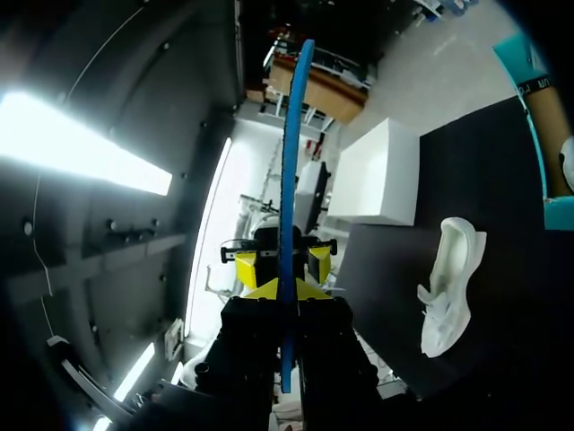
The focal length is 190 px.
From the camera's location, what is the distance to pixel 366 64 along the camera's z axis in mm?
2340

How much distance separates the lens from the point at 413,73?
1393mm

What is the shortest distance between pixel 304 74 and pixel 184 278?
17.960 ft

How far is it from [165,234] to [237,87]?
12.760 feet

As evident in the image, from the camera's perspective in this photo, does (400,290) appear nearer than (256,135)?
Yes

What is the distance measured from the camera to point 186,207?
444.8 cm

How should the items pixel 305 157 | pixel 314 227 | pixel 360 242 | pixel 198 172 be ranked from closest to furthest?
1. pixel 360 242
2. pixel 314 227
3. pixel 198 172
4. pixel 305 157

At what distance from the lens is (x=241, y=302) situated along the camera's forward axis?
8.2 cm

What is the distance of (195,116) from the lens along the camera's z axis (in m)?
3.702

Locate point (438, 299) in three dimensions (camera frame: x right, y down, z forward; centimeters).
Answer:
(22.6, 13.2, 19.5)

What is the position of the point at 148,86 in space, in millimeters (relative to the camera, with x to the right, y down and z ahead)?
(-2050, -1836, 1774)

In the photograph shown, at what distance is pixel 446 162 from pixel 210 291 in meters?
2.361

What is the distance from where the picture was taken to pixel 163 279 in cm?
412.7

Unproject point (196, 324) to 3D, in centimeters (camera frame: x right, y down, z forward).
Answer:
(-260.0, 325.5, 430.5)

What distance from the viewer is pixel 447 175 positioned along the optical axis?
36.0cm

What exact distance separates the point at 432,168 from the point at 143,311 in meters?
5.273

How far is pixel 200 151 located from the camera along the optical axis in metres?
4.511

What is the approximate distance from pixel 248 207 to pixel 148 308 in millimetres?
4249

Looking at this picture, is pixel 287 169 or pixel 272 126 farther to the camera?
pixel 272 126

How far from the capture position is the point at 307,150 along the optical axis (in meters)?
4.910

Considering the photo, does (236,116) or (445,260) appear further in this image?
(236,116)

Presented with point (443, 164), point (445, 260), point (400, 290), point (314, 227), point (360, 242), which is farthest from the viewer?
point (314, 227)

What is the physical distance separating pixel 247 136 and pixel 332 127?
2.196 meters
